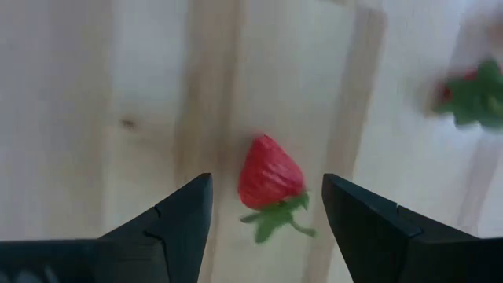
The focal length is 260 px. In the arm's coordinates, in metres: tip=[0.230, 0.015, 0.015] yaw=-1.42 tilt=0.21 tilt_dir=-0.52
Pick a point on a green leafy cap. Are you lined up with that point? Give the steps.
Green leafy cap: pixel (275, 216)
Going straight down, the gripper lands at: (271, 177)
Offset right in the picture ≈ 0.004 m
Offset up in the picture ≈ -0.023 m
Picture right, in the arm's axes = (cos(yaw), sin(yaw)) = (cos(-1.42), sin(-1.42)) = (0.150, -0.989)
Picture up, in the arm's axes = (-sin(yaw), cos(yaw)) = (0.989, 0.150)
Move = offset right × picture right + offset up × picture up = 0.004 × (0.150, -0.989) + (-0.023) × (0.989, 0.150) = (-0.022, -0.007) m
New position = tip + move = (0.230, 0.015) + (-0.022, -0.007) = (0.208, 0.008) m
Length of the move = √((-0.022)² + (-0.007)²) = 0.023 m
Lined up (within 0.02 m)? 0.023 ≥ 0.02, so no
